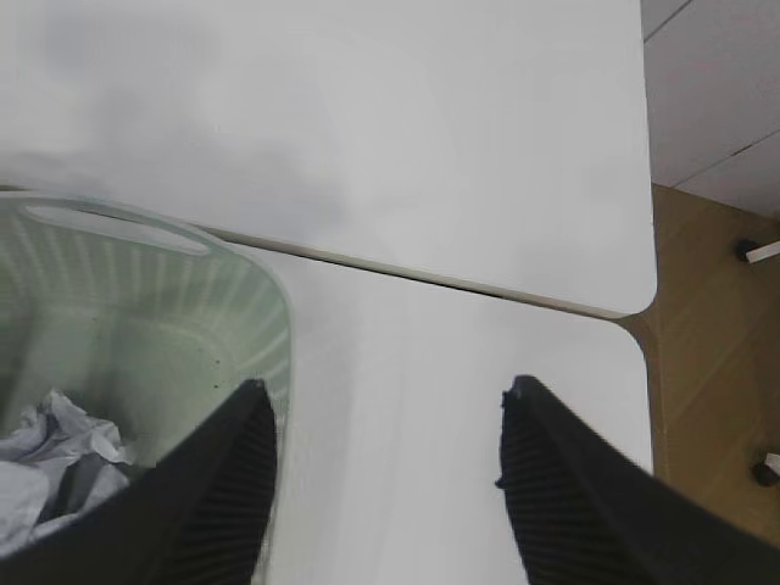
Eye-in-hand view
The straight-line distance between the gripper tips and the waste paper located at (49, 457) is 18.7 cm.
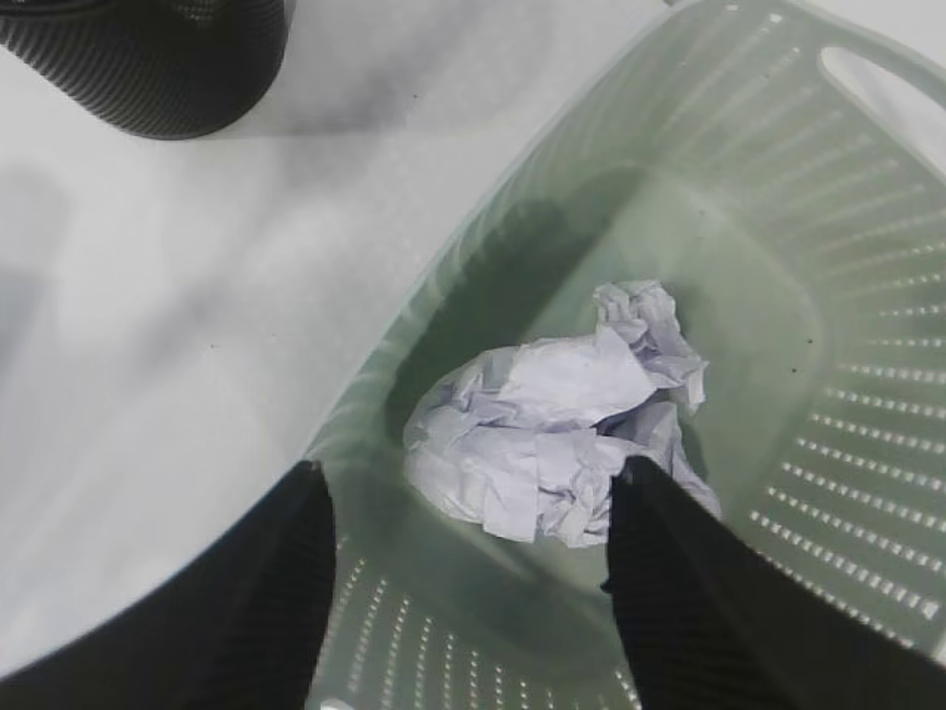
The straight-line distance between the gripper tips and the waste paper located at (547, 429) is 10.5 cm.
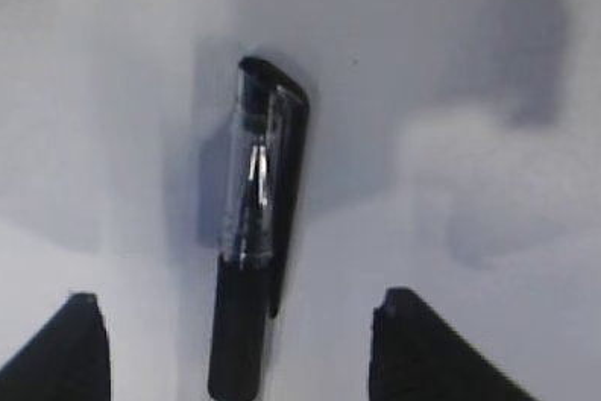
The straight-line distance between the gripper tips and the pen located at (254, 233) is 2.0 cm.
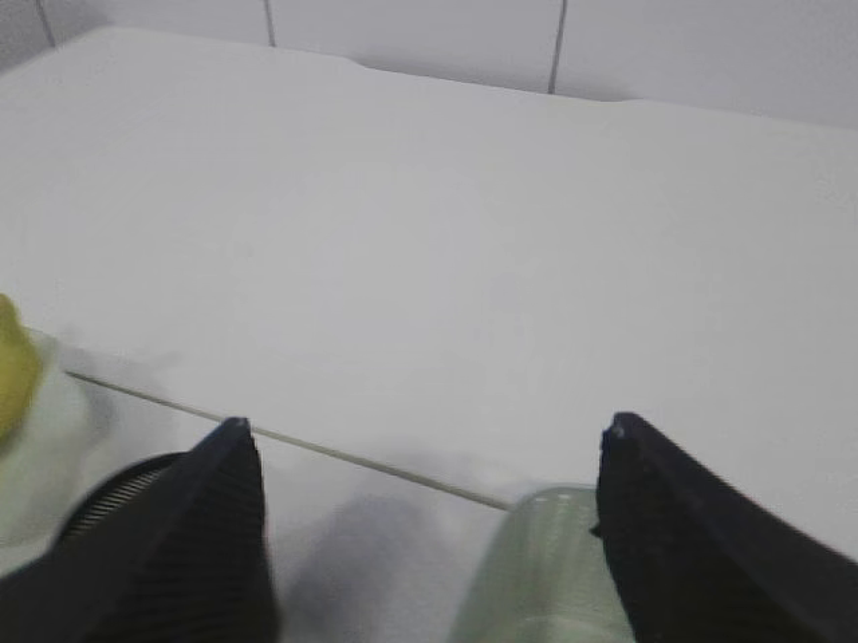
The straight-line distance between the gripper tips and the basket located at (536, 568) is 25.0 cm.
